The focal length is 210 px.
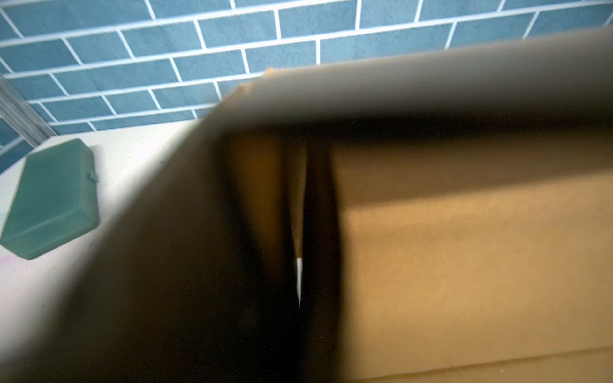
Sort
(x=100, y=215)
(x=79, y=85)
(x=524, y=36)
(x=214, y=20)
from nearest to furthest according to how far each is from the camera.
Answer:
(x=100, y=215) → (x=214, y=20) → (x=524, y=36) → (x=79, y=85)

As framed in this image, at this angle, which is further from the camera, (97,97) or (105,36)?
(97,97)

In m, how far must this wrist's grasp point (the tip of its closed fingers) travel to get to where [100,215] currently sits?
0.288

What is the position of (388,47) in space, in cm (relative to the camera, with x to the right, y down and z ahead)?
(15.4, -25.7, 36.5)

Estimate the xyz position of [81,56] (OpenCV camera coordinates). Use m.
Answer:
(-0.365, -0.243, 0.364)

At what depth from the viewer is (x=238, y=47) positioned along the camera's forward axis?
1.184ft

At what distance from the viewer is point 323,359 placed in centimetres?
8.8

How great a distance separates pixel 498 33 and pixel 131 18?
0.589 meters

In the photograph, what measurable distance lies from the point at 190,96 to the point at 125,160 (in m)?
0.165

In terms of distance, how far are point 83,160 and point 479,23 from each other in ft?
2.077

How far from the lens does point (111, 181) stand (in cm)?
30.1

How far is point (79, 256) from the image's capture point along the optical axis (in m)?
0.221

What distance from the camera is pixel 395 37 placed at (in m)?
0.355

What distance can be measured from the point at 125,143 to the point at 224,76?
203 millimetres

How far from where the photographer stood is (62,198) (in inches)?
9.43

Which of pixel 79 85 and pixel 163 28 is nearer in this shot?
pixel 163 28

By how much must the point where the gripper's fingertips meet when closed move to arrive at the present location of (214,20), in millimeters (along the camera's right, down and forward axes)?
(-130, -327, 242)

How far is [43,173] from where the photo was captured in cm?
27.7

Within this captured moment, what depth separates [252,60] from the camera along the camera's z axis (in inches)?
14.73

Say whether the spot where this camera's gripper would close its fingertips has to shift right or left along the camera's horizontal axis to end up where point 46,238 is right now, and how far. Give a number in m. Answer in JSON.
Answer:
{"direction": "left", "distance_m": 0.257}

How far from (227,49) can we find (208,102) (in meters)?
0.099

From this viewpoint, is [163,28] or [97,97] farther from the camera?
[97,97]

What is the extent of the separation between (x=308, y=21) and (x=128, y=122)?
39.7 cm

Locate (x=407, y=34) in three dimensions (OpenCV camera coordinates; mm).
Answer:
(180, -268, 354)

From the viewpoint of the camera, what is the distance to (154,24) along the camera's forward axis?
33.7 cm

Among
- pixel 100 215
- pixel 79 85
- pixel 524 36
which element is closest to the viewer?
pixel 100 215
